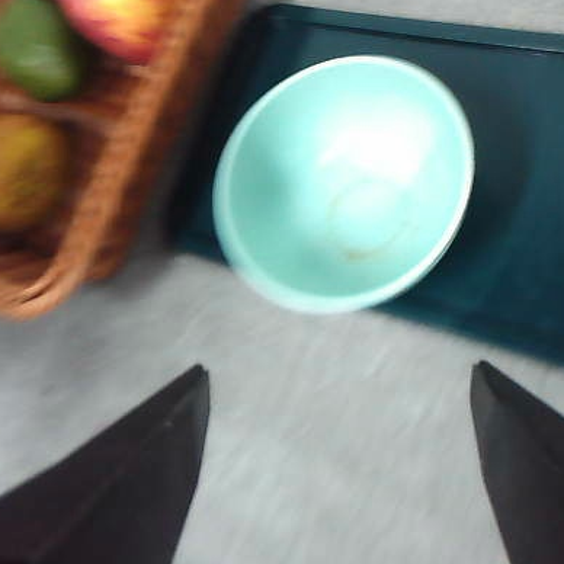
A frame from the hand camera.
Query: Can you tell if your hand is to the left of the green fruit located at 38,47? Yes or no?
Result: no
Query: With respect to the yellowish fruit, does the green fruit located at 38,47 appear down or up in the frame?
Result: up
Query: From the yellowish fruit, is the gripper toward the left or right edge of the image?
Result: right
